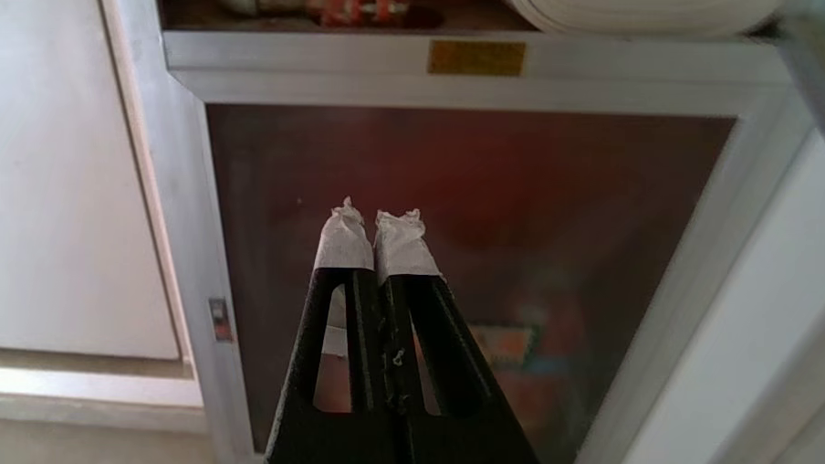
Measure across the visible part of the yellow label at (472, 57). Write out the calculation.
Real span ≈ 9.3 cm
Opposite edges: (428, 56), (523, 59)
Apparent span = √((523 - 428)² + (59 - 56)²) = 95 px
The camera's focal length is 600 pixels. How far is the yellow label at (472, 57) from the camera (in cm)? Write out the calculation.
Depth = focal length · real span / apparent span = 600 · 9.3 / 95 = 58.7 cm
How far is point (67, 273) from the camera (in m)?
1.132
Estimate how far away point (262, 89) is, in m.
0.627
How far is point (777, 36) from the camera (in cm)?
56.8
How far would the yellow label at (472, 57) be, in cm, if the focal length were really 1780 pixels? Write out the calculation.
Depth = focal length · real span / apparent span = 1780 · 9.3 / 95 = 174.3 cm
